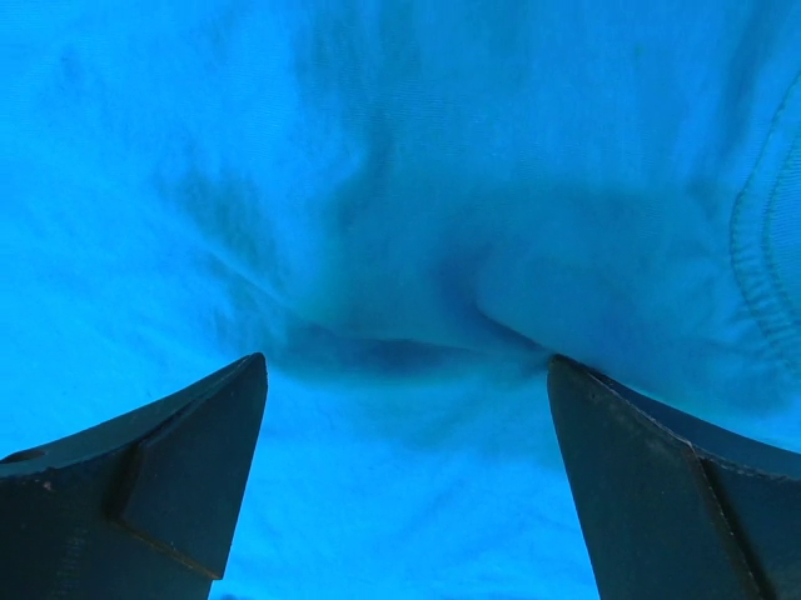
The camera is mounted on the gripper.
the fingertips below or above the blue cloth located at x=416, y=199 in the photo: below
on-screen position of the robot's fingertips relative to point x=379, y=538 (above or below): above
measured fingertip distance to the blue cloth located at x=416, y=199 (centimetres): 5.0
